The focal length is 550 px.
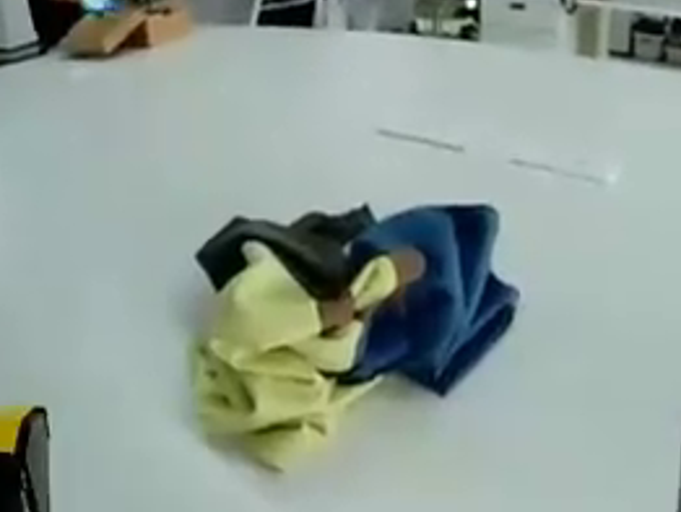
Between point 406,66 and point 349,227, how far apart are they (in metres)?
0.652

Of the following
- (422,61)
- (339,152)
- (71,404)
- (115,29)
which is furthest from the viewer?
(115,29)

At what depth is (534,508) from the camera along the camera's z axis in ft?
0.751

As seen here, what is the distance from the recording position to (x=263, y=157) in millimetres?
630

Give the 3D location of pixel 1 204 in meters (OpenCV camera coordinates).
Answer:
(-0.408, -0.047, 0.574)

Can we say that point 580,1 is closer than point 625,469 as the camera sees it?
No

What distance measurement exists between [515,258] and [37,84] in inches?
44.75

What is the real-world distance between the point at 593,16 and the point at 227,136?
249.5cm

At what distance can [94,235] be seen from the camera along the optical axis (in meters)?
0.495

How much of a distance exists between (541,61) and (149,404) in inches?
36.89

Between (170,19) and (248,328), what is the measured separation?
134.5 cm

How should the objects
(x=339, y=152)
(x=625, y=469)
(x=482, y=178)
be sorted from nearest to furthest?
1. (x=625, y=469)
2. (x=482, y=178)
3. (x=339, y=152)

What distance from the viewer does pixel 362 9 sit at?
9.567 feet

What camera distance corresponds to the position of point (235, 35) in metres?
1.341

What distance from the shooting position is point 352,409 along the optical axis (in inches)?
11.87

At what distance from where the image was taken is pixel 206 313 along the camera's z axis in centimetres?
38.4

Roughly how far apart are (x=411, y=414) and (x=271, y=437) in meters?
0.076

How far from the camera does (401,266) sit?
287 mm

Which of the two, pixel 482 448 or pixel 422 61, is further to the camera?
pixel 422 61

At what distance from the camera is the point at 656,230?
0.433 meters

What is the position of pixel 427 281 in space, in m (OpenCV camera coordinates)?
(0.051, 0.016, 0.323)

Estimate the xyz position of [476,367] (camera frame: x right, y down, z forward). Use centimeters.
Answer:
(8.2, 7.0, 32.5)
